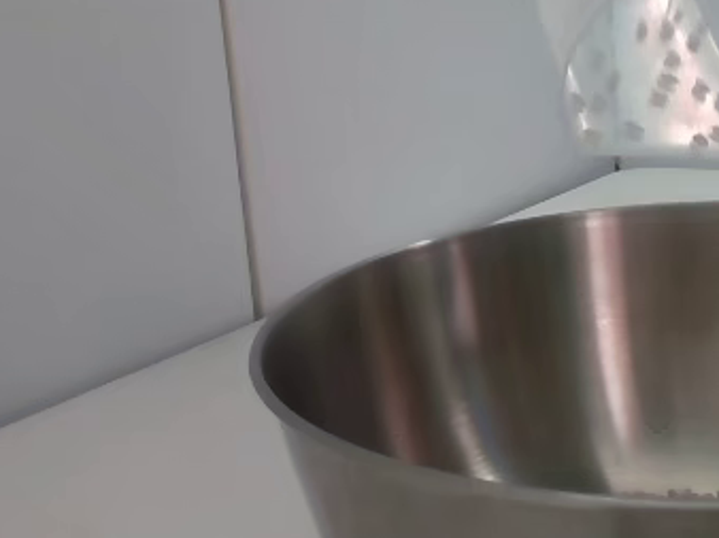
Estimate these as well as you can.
Of the surface at (366, 424) and the surface at (288, 460), the one with the larger depth is the surface at (288, 460).
The surface at (690, 528) is at a depth of 21 centimetres.
Of the surface at (486, 468) and the surface at (577, 500), the one farther from the camera is the surface at (486, 468).
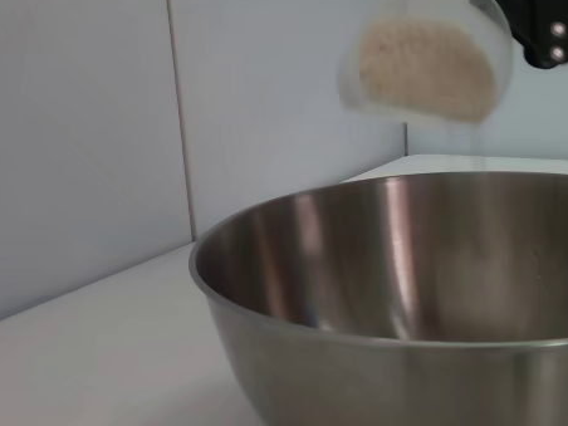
Of the bowl near (450, 322) and the surface at (517, 103), the one with the larger depth is the surface at (517, 103).
The surface at (216, 123) is at a depth of 66 centimetres.
Of the surface at (427, 346) and the surface at (106, 406), the one farther from the camera is the surface at (106, 406).
